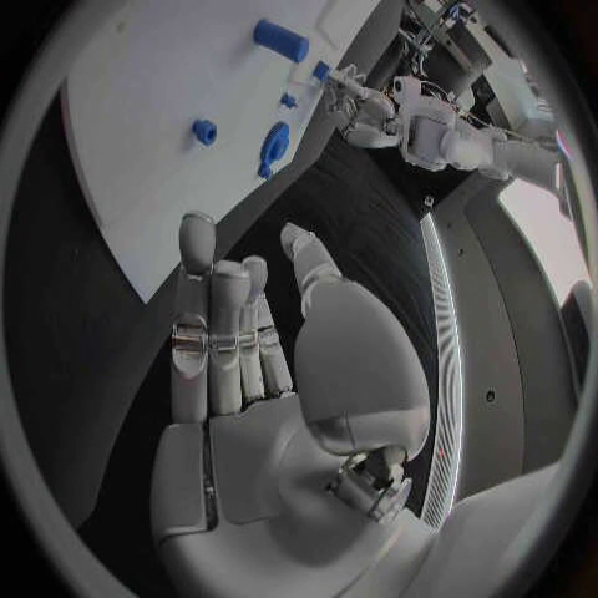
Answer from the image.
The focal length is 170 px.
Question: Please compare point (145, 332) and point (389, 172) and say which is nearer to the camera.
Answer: Going with point (145, 332).

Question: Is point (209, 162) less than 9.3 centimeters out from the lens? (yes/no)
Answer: no

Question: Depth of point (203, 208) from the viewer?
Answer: That's 16.7 centimeters.

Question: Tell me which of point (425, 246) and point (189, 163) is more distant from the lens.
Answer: Point (425, 246) is deeper.

